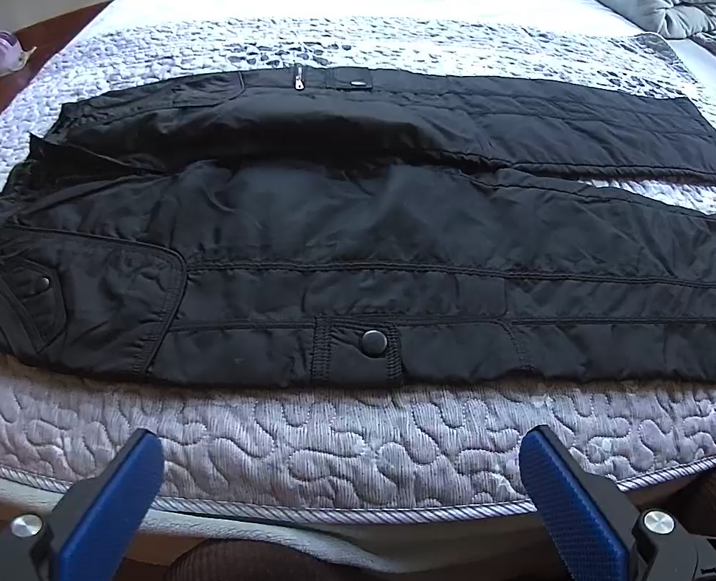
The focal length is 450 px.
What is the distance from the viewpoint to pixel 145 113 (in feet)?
1.281

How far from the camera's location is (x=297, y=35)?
63.3 cm

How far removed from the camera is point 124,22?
2.371 ft

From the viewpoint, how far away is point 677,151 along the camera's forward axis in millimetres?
455

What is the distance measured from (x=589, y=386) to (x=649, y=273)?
13.5 centimetres

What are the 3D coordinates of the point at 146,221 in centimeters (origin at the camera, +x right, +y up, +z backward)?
(-17.9, 5.9, -34.4)

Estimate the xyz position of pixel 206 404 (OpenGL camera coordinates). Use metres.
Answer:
(-0.099, -0.074, -0.273)

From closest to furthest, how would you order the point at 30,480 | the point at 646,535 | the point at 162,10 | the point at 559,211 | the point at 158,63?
the point at 646,535 → the point at 30,480 → the point at 559,211 → the point at 158,63 → the point at 162,10

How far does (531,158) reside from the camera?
41.2cm

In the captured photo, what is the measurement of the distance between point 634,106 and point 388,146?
0.417 m

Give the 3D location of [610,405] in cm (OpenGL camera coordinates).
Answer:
(19.2, -8.5, -29.0)

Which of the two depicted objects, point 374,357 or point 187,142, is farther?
point 187,142

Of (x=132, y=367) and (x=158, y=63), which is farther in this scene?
(x=158, y=63)

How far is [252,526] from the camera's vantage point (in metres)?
0.240

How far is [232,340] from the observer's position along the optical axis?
29.1cm

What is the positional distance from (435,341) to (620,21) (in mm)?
1055

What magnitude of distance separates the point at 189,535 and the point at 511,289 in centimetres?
28.9

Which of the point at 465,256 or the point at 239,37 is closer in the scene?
the point at 465,256

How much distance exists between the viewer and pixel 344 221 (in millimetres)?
350

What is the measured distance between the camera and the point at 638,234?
36.5 cm

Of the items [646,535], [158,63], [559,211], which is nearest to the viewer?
[646,535]

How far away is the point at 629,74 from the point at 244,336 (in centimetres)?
77.6

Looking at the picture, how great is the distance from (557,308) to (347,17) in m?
0.654
